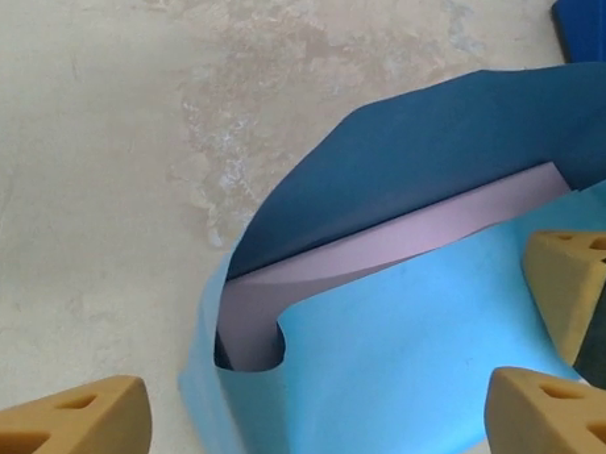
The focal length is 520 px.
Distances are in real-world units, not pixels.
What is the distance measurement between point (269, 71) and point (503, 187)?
0.23 meters

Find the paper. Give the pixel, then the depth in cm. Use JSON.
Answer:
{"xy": [394, 383], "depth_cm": 14.5}

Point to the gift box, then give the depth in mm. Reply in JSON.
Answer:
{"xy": [407, 238], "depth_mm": 163}

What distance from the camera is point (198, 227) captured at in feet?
1.01

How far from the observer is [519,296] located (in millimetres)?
163

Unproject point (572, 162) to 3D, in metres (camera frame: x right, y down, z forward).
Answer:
(0.096, -0.023, 0.180)

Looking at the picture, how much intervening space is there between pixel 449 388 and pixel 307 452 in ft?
0.15

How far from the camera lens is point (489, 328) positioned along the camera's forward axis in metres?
0.16

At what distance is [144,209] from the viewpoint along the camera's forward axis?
0.999 ft

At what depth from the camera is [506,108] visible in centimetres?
14.4

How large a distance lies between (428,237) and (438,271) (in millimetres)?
12

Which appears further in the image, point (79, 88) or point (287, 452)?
point (79, 88)

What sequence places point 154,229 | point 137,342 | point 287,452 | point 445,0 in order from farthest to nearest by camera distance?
point 445,0 → point 154,229 → point 137,342 → point 287,452

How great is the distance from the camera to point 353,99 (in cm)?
37.2

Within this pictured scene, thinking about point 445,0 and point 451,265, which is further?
point 445,0

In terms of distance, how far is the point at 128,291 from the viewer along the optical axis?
0.939ft

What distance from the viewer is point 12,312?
268 millimetres

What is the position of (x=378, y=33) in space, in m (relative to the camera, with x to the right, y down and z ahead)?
(0.060, -0.154, 0.402)

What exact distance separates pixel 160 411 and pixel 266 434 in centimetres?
15.4
